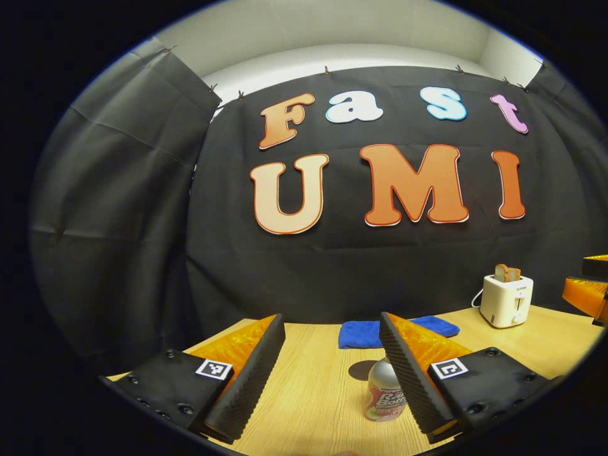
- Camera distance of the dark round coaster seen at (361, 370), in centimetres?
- Roughly 29.3 cm from the viewpoint.
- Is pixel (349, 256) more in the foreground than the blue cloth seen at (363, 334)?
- No.
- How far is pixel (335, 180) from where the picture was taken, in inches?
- Its depth is about 23.7 in.
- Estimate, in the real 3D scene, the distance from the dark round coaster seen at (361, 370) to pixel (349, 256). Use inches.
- 14.0 in
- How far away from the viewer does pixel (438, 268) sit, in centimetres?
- Somewhere near 49.3 cm.
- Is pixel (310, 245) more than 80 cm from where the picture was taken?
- No.
